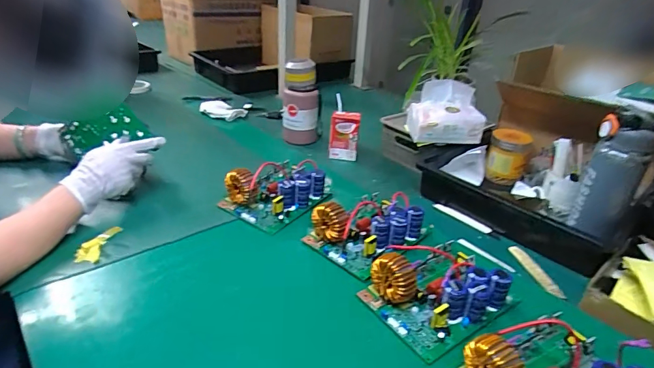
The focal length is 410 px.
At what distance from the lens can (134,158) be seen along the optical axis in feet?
2.471

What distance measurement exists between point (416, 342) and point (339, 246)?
8.42 inches

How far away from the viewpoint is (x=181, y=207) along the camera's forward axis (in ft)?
2.553

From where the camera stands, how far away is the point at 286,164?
907 mm

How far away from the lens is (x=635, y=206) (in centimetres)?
73.3

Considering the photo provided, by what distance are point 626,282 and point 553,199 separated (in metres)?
0.223

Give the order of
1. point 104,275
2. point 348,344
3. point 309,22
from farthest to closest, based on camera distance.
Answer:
point 309,22, point 104,275, point 348,344

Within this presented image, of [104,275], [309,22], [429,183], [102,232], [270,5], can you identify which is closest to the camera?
[104,275]

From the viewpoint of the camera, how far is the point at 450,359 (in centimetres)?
50.1

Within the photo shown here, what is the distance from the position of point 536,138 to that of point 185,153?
84.4 cm

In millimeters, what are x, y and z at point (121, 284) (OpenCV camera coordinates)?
(-295, 143, 590)

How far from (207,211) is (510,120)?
28.48 inches

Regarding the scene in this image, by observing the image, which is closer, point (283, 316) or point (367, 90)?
point (283, 316)

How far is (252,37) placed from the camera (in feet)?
6.701

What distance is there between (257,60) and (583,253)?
5.904ft

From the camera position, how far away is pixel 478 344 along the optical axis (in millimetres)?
456

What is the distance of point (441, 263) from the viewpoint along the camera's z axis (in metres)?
0.671

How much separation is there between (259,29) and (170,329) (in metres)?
1.761

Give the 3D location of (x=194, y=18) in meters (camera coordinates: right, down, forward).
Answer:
(-0.604, -0.756, 1.883)

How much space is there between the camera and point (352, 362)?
524 mm

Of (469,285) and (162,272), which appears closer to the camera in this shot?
(469,285)

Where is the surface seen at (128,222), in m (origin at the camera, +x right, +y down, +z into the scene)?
(-0.352, 0.068, 0.729)
